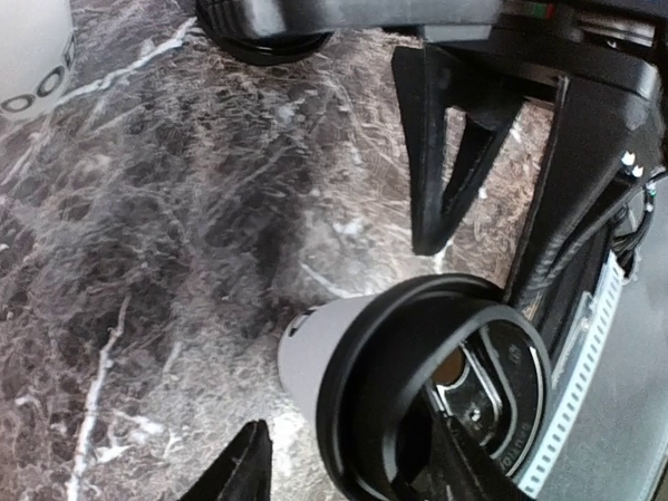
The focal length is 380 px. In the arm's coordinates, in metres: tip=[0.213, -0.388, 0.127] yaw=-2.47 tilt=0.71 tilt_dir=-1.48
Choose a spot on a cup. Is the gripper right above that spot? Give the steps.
Cup: at (37, 65)
Going straight down, the gripper lands at: (351, 437)
Offset right in the image: about -0.123 m
Offset up in the image: about 0.138 m
Image right, in the arm's axes = (cos(yaw), sin(yaw)) = (cos(-2.47), sin(-2.47)) = (-0.783, -0.622)
Image up, in the arm's axes = (-sin(yaw), cos(yaw)) = (0.622, -0.783)
Move = offset right * image right + offset up * image up = -0.123 * (-0.783, -0.622) + 0.138 * (0.622, -0.783) = (0.182, -0.032) m
New position = tip + move = (0.213, -0.388) + (0.182, -0.032) = (0.395, -0.420) m
Distance to move = sqrt(0.182^2 + (-0.032)^2) = 0.185 m
Lined up (within 0.02 m)? 0.185 >= 0.02, so no
